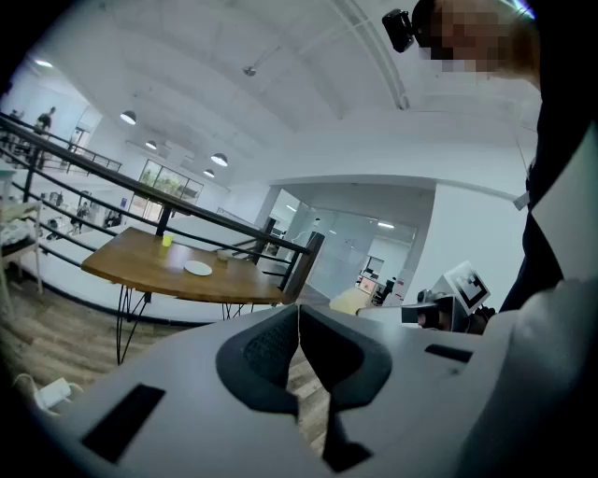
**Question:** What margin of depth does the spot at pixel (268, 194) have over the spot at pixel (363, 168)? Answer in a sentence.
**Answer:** Measured from the camera, the spot at pixel (268, 194) sits behind the spot at pixel (363, 168) by 2.29 metres.

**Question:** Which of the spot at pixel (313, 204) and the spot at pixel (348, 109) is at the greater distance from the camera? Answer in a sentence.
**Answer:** Looking at the spot at pixel (313, 204) and the spot at pixel (348, 109), the one further back is the spot at pixel (313, 204).

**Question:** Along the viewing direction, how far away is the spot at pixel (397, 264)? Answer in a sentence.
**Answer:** From the lens, the spot at pixel (397, 264) is about 4.63 metres away.

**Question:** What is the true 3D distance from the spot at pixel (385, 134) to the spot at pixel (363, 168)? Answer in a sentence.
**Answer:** Measured point to point, the spot at pixel (385, 134) and the spot at pixel (363, 168) are 0.75 metres apart.

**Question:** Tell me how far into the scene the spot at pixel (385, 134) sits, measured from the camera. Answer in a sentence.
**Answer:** The estimated depth of the spot at pixel (385, 134) from the camera is 1.75 metres.

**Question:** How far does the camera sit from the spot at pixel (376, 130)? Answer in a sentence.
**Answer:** Looking through the camera, the spot at pixel (376, 130) is about 1.87 metres away.

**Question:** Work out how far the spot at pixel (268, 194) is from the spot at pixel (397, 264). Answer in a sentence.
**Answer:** The spot at pixel (268, 194) and the spot at pixel (397, 264) are 5.20 metres apart.

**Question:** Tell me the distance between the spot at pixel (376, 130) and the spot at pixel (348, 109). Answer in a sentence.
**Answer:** The distance of the spot at pixel (376, 130) from the spot at pixel (348, 109) is about 1.05 metres.

